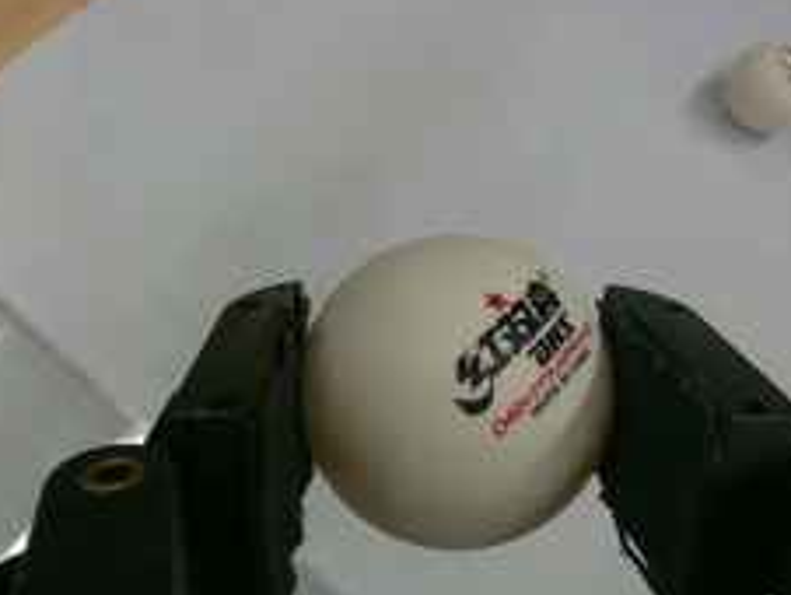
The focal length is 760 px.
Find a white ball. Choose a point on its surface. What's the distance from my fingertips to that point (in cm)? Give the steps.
Where the fingertips would meet: at (446, 372), depth ≈ 11.4 cm
White ball: at (775, 85), depth ≈ 32.2 cm
Forward = object depth − fingertip depth = 32.2 − 11.4 = 20.8 cm
Right of the fingertips ≈ 15.8 cm
Down from the fingertips ≈ -10.9 cm
Straight-line distance = √(forward² + right² + down²) = √(20.8² + 15.8² + (-10.9)²) = 28.3 cm
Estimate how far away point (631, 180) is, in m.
0.342
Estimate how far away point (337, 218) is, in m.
0.328
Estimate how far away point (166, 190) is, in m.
0.330
